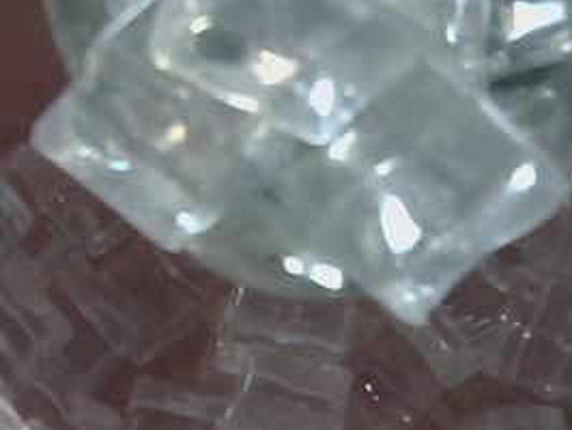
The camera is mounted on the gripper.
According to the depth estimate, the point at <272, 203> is 14.4 centimeters from the camera.
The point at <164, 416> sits 22.6 centimeters from the camera.
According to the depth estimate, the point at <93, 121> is 14.4 centimeters from the camera.
